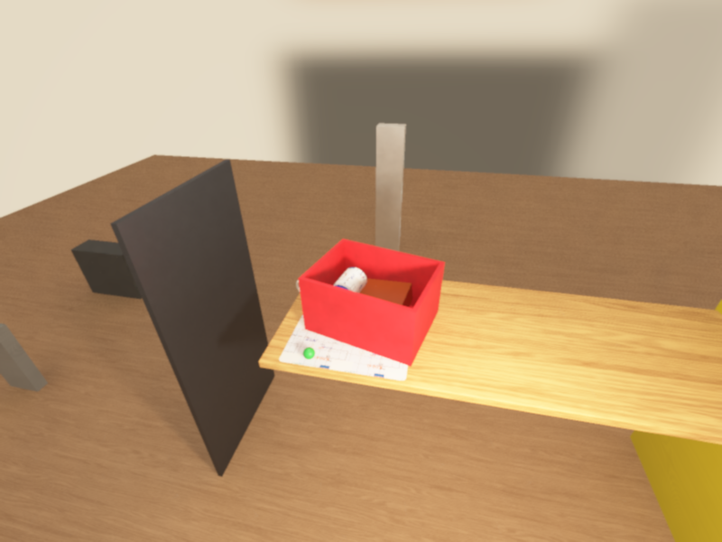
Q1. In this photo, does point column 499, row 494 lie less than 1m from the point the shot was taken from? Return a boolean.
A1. false

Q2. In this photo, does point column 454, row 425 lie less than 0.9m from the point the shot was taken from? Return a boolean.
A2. false

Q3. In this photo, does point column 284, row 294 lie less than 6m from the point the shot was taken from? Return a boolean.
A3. true

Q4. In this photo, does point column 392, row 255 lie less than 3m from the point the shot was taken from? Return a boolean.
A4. true

